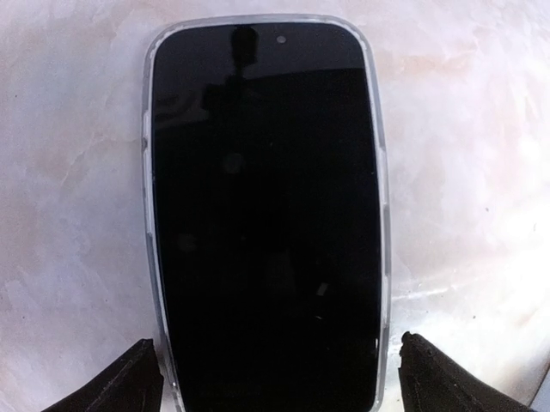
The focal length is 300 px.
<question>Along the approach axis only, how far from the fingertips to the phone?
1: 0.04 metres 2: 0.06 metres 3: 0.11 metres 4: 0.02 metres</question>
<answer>4: 0.02 metres</answer>
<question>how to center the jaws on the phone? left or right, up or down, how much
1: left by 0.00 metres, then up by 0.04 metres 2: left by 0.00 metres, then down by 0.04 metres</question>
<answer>1: left by 0.00 metres, then up by 0.04 metres</answer>
